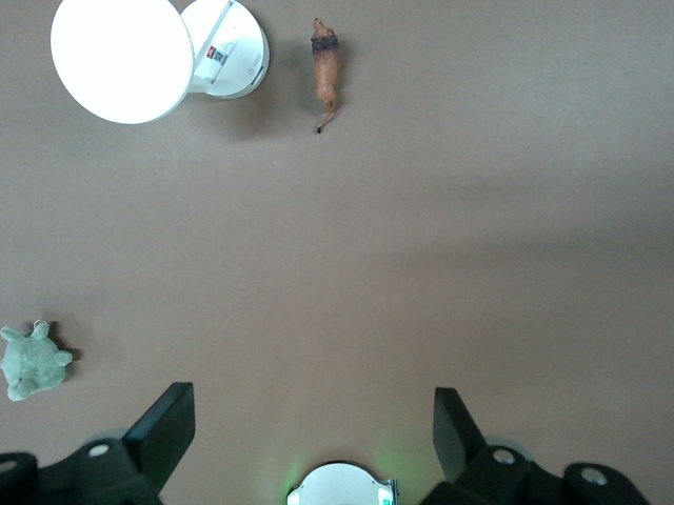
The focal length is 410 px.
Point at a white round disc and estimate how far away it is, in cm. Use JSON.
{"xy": [122, 57], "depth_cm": 34.1}
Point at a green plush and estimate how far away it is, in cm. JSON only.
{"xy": [34, 363], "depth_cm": 63.2}
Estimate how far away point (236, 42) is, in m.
0.52
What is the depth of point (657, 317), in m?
0.64
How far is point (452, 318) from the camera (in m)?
0.65
